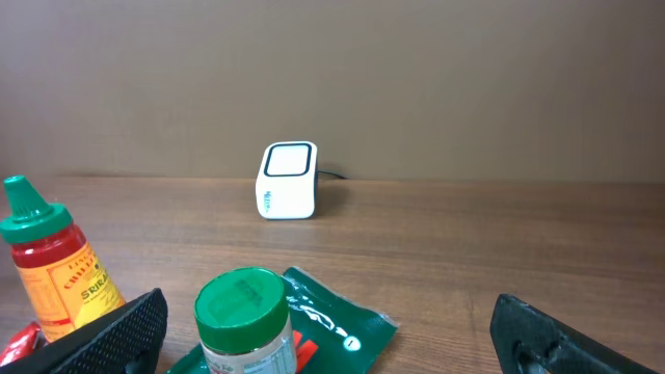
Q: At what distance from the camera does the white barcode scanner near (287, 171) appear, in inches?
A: 20.6 inches
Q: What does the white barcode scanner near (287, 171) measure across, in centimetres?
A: 9.1 centimetres
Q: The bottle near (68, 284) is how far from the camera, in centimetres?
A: 25.3 centimetres
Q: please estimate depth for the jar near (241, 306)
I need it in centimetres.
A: 23.2 centimetres
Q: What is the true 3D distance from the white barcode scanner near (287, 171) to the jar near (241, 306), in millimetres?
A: 310 millimetres
